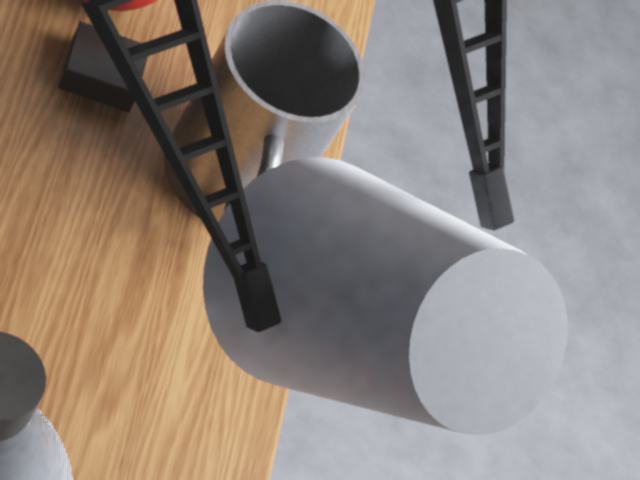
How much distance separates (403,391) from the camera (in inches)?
22.86

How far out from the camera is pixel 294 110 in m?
1.04

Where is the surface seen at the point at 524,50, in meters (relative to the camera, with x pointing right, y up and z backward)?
(0.237, 0.220, -2.233)

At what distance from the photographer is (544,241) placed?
2.09 meters

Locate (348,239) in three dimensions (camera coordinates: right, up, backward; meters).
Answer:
(0.009, 0.000, -0.609)

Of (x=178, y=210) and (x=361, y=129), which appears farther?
(x=361, y=129)

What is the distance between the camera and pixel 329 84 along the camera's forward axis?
1.01 metres

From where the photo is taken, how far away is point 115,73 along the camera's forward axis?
1.03 meters

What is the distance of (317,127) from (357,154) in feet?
3.63

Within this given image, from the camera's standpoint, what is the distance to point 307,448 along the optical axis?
184.9cm

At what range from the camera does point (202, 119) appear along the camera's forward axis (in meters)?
0.98

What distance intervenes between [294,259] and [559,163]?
1.57 meters

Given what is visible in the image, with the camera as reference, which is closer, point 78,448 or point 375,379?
point 375,379

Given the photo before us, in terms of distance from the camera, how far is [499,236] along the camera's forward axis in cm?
207.4

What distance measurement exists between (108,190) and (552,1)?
1.36 meters

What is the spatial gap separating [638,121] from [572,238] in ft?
0.69

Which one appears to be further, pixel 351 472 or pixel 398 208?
pixel 351 472
